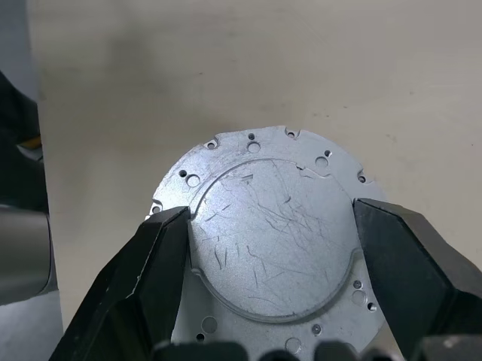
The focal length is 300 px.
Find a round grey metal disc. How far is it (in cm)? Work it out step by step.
Location: (269, 193)
Endpoints: (210, 141), (341, 293)
Size in the image = √((341 − 210)² + (293 − 141)²) = 201 px
True size ≈ 6.8 cm
Distance = focal length × true size ÷ size in the image = 300 × 6.8 ÷ 201 = 10.1 cm
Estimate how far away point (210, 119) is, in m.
0.148
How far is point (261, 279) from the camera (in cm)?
9.1
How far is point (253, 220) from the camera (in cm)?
9.8
